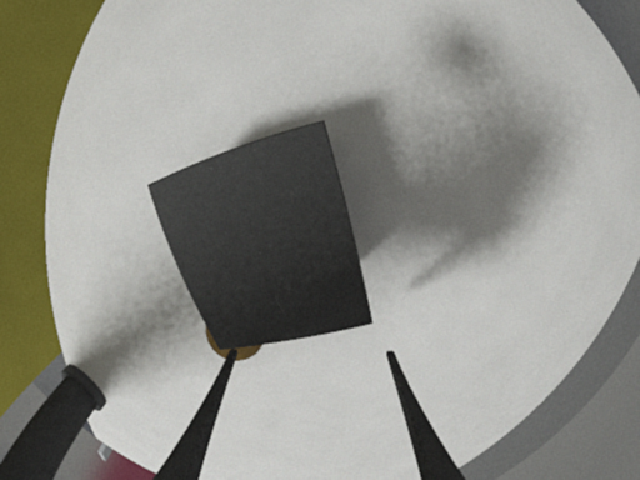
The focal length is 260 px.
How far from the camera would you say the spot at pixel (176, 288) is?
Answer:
~184mm
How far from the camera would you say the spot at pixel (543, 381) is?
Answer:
~228mm
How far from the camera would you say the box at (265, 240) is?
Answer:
~98mm
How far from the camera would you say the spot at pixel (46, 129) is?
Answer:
~261mm
